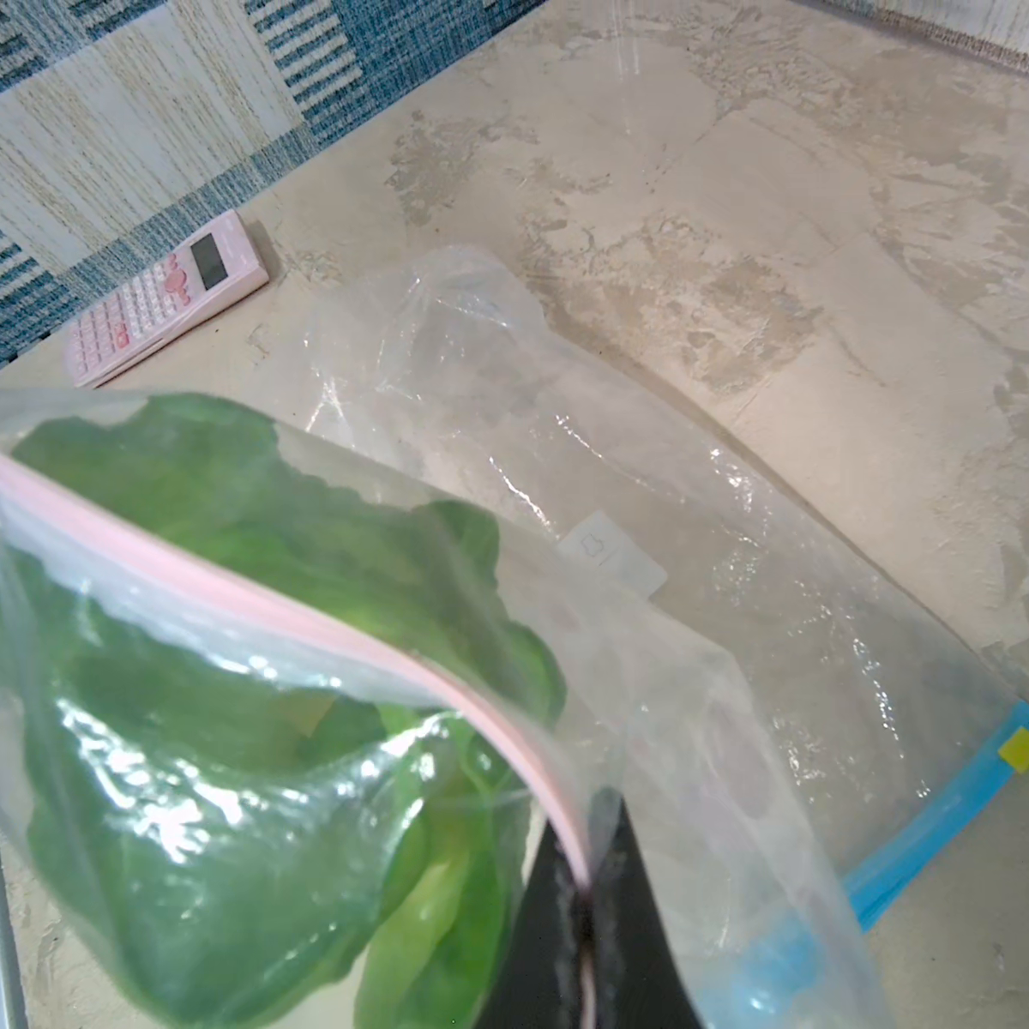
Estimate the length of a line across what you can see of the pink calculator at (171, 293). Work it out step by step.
Physical size: about 16.2 cm
Opposite edges: (65, 360), (256, 241)
Apparent size = sqrt((256 - 65)^2 + (360 - 241)^2) = 225 px
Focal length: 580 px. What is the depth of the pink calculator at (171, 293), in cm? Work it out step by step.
Distance from the camera = focal length * physical size / apparent size = 580 * 16.2 / 225 = 41.8 cm
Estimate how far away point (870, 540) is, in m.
0.26
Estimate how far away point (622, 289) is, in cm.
36.1
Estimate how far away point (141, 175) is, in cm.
50.3
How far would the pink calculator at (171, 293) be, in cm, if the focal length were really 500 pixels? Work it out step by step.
Distance from the camera = focal length * physical size / apparent size = 500 * 16.2 / 225 = 36.0 cm
